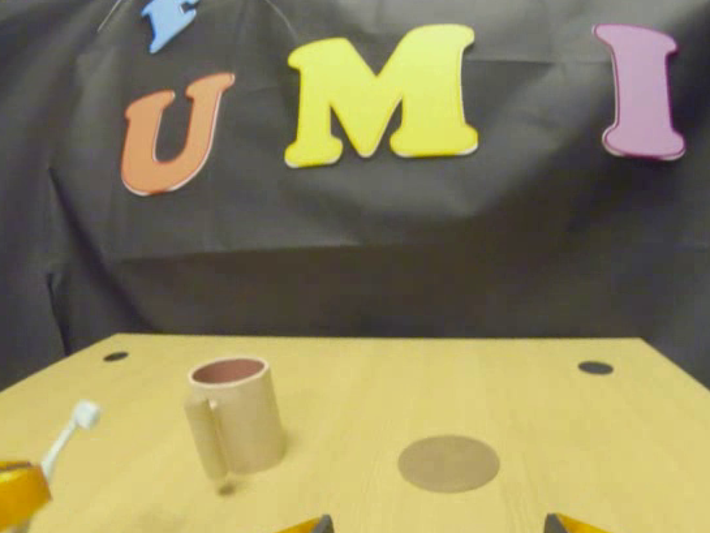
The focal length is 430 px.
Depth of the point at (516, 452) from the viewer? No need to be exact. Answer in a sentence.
Measured from the camera, the point at (516, 452) is 13 inches away.
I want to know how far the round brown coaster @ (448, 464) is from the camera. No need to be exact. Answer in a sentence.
The camera's distance to the round brown coaster @ (448, 464) comes out to 13 inches.
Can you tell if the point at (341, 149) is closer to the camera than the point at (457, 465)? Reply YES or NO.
NO
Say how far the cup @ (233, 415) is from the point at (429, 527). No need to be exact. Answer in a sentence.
A string stretched from the cup @ (233, 415) to the point at (429, 527) would measure 7 inches.
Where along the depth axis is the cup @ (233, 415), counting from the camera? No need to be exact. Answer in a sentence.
From the viewpoint of this photo, the cup @ (233, 415) is 13 inches away.
